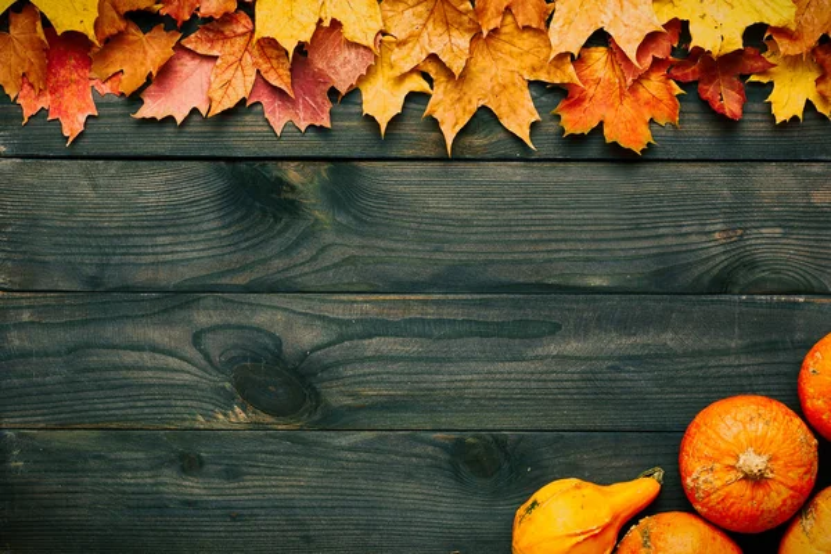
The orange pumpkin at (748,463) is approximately 13.2 centimetres in width.
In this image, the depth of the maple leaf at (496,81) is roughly 109.9 centimetres.
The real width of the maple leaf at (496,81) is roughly 15.4 centimetres.
